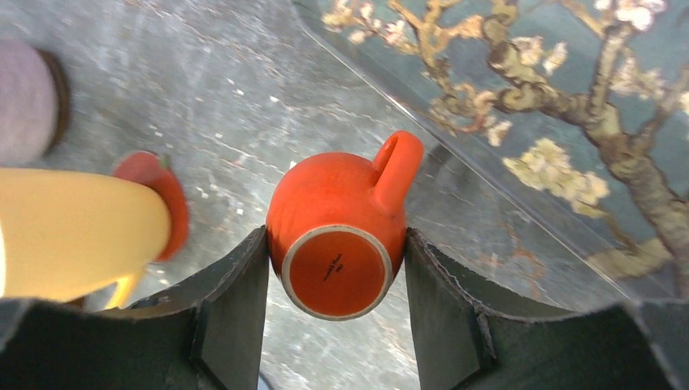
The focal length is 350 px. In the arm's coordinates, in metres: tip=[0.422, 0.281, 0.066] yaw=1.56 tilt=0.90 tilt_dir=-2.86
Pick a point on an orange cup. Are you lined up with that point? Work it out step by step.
Orange cup: at (335, 223)
Where the gripper would land if lowered straight down: (339, 235)
Error right in the picture ≈ 0.010 m
Error up in the picture ≈ 0.009 m
Picture right, in the arm's axes = (cos(yaw), sin(yaw)) = (cos(1.56), sin(1.56)) = (0.011, 1.000)
Picture up, in the arm's axes = (-sin(yaw), cos(yaw)) = (-1.000, 0.011)
Move = error right * picture right + error up * picture up = 0.010 * (0.011, 1.000) + 0.009 * (-1.000, 0.011) = (-0.009, 0.010) m
New position = tip + move = (0.422, 0.281) + (-0.009, 0.010) = (0.413, 0.291) m
Distance to move = sqrt((-0.009)^2 + 0.010^2) = 0.013 m
Lined up (within 0.02 m)? 0.013 < 0.02, so yes
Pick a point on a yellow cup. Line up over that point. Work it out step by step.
Yellow cup: at (84, 221)
Where the gripper would land if lowered straight down: (339, 235)
Error right in the picture ≈ -0.148 m
Error up in the picture ≈ 0.001 m
Picture right, in the arm's axes = (cos(yaw), sin(yaw)) = (cos(1.56), sin(1.56)) = (0.011, 1.000)
Picture up, in the arm's axes = (-sin(yaw), cos(yaw)) = (-1.000, 0.011)
Move = error right * picture right + error up * picture up = -0.148 * (0.011, 1.000) + 0.001 * (-1.000, 0.011) = (-0.003, -0.148) m
New position = tip + move = (0.422, 0.281) + (-0.003, -0.148) = (0.419, 0.133) m
Distance to move = sqrt((-0.003)^2 + (-0.148)^2) = 0.148 m
Lined up already (within 0.02 m)? 0.148 >= 0.02, so no
